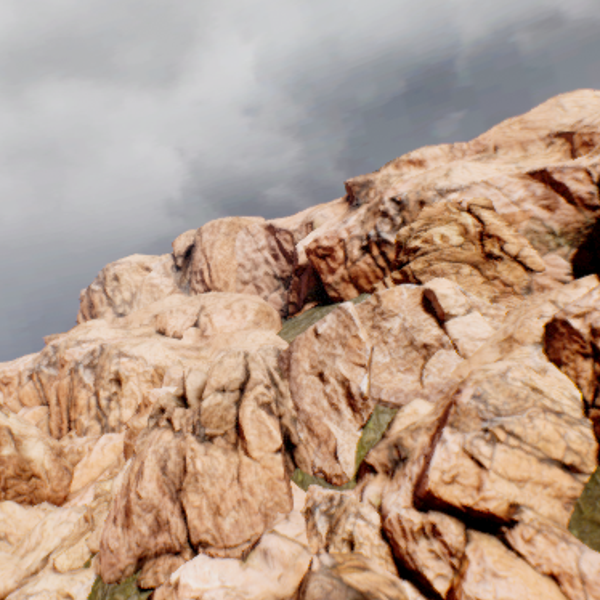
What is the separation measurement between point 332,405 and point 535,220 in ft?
51.0

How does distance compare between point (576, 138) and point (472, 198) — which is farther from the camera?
point (576, 138)

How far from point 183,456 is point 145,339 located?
51.0 meters

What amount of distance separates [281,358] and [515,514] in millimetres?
14469

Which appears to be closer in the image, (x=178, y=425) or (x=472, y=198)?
(x=178, y=425)

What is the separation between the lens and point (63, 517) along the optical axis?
122ft

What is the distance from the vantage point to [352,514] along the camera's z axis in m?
22.8

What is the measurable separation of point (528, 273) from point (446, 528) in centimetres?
1565

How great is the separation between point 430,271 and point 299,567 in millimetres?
17223

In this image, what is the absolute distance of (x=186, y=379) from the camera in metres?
31.3

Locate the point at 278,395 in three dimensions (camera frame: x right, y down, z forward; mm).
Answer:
(-1402, 5172, 29156)

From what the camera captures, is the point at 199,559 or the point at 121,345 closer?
the point at 199,559

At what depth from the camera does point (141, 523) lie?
87.2 feet

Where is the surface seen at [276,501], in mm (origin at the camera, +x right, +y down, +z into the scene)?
(-1304, 9333, 25274)

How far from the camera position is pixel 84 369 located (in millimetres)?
73659

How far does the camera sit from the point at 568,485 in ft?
65.4

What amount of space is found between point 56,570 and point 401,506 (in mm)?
22947

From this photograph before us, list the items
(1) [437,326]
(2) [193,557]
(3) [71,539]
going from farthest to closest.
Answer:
(3) [71,539] → (1) [437,326] → (2) [193,557]

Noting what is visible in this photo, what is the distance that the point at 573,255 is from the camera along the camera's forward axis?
1154 inches

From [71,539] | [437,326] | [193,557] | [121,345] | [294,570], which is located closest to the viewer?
[294,570]

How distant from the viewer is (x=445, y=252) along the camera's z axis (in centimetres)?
3122

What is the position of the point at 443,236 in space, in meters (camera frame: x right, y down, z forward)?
(8.15, -3.83, 31.35)

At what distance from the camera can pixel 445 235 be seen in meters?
31.3
